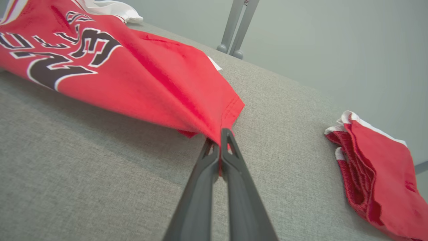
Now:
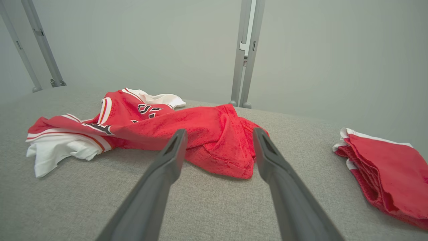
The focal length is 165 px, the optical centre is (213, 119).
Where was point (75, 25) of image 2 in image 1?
out of view
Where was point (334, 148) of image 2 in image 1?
[327, 130]
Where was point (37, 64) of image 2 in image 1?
out of view
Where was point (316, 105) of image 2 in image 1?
[312, 71]
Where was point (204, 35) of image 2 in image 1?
out of view
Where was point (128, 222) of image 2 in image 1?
on the gripper
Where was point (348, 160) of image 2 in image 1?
[339, 148]
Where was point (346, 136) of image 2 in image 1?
[348, 121]
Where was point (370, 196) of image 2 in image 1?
[353, 198]
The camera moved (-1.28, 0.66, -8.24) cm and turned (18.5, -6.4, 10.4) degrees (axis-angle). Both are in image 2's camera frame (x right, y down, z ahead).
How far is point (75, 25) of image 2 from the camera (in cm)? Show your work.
Same point in image 1: out of view, so can't triangulate
Estimated depth ≈ 73.6 cm
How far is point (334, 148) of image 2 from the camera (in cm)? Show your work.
Same point in image 1: (327, 130)
Lens distortion: small
With the camera's turn undone = (327, 130) rotated by (-18.5, 6.4, -10.4) degrees = (370, 163)
Shift in x = 370 − 334 = 36 px
Pixels from centre = 370 − 213 = 157 px
Depth = (focal length × move right − pixels from centre × move ahead) ÷ shift = (165 × (-1.28) − 157 × (-8.24)) ÷ 36 = (-211.2 − (-1293.68)) ÷ 36 = 1082.48 ÷ 36 = 30.1 cm
